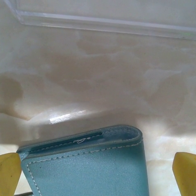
How long is a straight line from the fingertips to the card holder at x=88, y=169? [cm]

0.8

